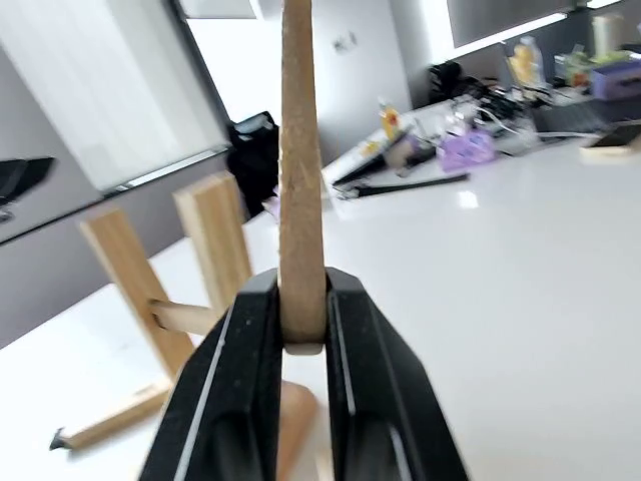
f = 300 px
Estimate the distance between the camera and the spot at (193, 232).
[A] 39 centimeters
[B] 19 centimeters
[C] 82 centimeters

B

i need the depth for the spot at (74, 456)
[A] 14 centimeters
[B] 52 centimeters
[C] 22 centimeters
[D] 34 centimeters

D

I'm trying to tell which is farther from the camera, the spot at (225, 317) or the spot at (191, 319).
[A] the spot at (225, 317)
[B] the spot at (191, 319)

B

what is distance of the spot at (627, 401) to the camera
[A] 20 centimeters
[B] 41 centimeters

A

